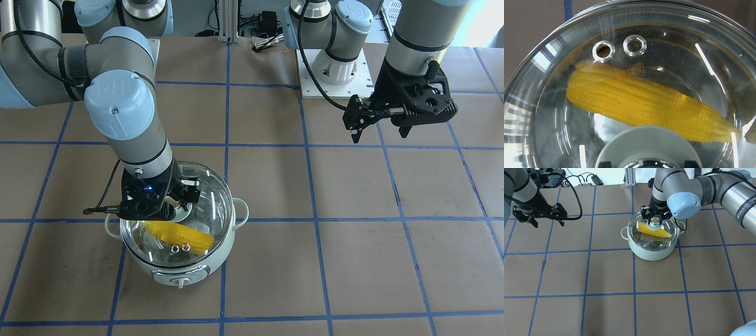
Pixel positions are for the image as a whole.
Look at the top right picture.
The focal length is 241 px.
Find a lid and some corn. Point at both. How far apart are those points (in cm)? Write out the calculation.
Lid: at (540, 116), depth ≈ 22.5 cm
Corn: at (638, 103), depth ≈ 22.5 cm
Gap across the image ≈ 9.3 cm
Depth gap = 22.5 - 22.5 = 0.0 cm
Straight-line distance = √(gap across the image² + depth gap²) = √(9.3² + 0.0²) = 9.3 cm
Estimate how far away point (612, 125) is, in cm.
29.3
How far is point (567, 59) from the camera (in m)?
0.207
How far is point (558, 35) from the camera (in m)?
0.183
